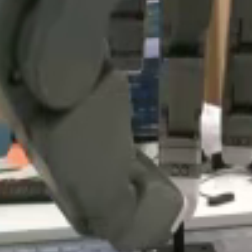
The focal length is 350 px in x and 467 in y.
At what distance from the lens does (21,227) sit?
69.3 cm

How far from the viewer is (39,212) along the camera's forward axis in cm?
78.7

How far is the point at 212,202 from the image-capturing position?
712mm

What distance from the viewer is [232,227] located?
653 mm

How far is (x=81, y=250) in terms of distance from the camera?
0.364 m

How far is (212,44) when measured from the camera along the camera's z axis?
8.400 feet

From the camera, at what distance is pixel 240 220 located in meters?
0.646
